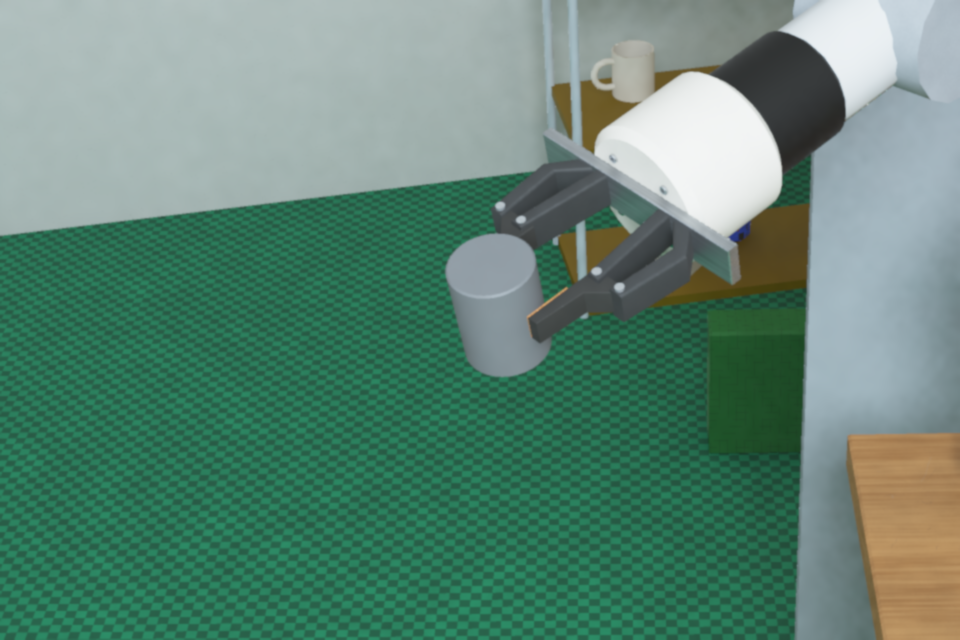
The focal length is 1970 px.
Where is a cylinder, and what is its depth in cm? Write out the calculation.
Pixel: (496, 303)
Opposite edges: (483, 236), (517, 374)
Span in pixels = sqrt((517 - 483)^2 + (374 - 236)^2) = 142 px
True span ≈ 6.5 cm
Distance from the camera = focal length * true span / span in pixels = 1970 * 6.5 / 142 = 90.2 cm
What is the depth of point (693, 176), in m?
0.893
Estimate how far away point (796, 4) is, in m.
0.993
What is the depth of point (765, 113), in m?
0.920
